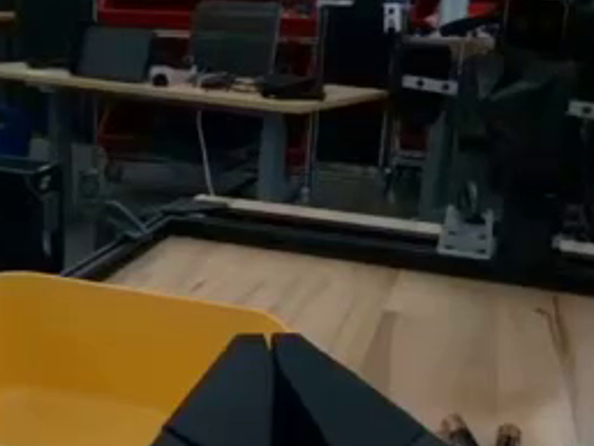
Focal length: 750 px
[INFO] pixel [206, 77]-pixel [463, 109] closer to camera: Pixel [463, 109]
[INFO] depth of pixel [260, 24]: 115.9 in
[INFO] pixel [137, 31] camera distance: 115.8 in
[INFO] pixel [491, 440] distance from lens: 18.4 in
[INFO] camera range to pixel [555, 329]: 25.3 in
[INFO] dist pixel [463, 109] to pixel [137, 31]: 101.3 in
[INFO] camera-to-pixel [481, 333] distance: 24.5 in
